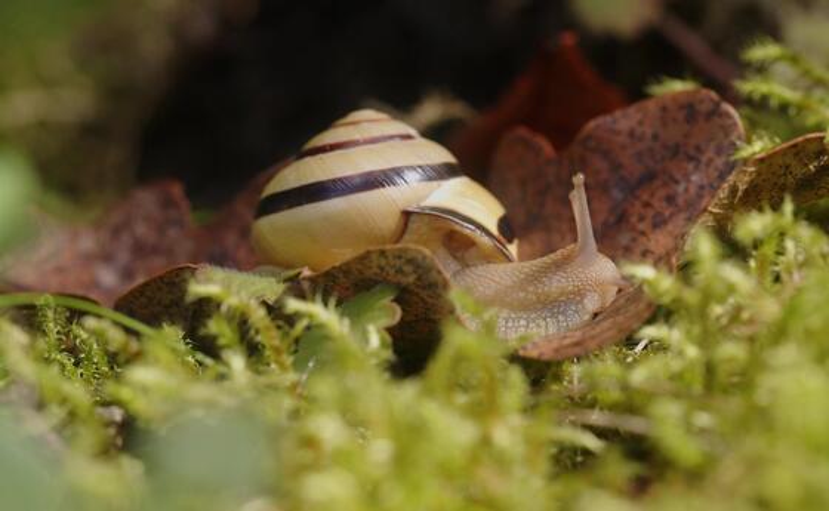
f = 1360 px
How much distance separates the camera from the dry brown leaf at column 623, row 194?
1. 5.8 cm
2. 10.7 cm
2. 10.7 cm
